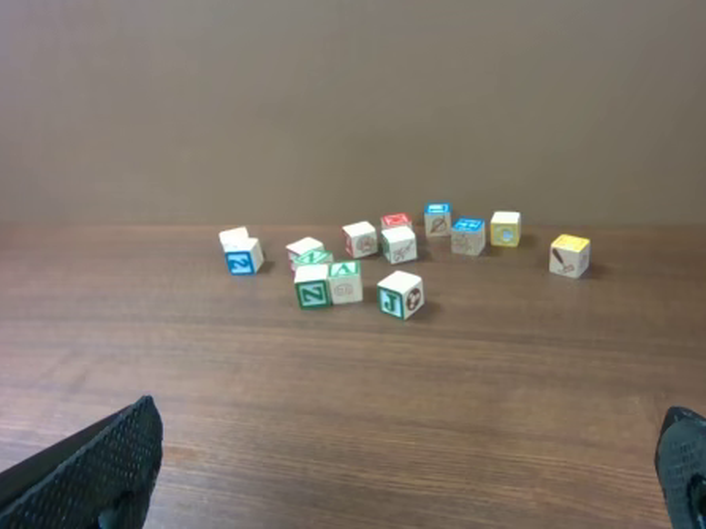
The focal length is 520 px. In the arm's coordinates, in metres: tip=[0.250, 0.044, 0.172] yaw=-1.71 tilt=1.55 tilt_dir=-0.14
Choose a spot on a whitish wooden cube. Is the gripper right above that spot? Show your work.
Whitish wooden cube: at (399, 290)
Going straight down, the gripper lands: below the image
Offset right in the image: about -0.025 m
Offset up in the image: about 0.322 m
Image right, in the arm's axes = (cos(yaw), sin(yaw)) = (cos(-1.71), sin(-1.71)) = (-0.139, -0.990)
Image up, in the arm's axes = (-sin(yaw), cos(yaw)) = (0.990, -0.139)
Move = offset right * image right + offset up * image up = -0.025 * (-0.139, -0.990) + 0.322 * (0.990, -0.139) = (0.322, -0.020) m
Target = tip + move = (0.250, 0.044) + (0.322, -0.020) = (0.572, 0.024) m
Distance to move = sqrt(0.322^2 + (-0.020)^2) = 0.323 m
Lined up (within 0.02 m)? 0.323 >= 0.02, so no
